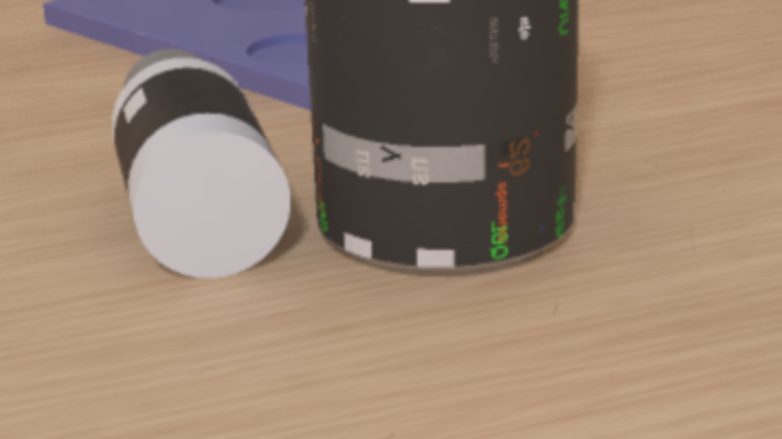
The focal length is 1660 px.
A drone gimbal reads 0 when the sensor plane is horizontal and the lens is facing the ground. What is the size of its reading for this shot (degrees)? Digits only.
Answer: 66
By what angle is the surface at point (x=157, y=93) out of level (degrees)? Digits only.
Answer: 24
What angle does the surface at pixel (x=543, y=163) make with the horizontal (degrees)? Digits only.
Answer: 90
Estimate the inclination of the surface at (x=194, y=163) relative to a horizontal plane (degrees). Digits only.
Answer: 90
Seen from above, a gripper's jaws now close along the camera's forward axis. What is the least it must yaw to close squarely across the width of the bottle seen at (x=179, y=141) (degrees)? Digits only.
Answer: 76
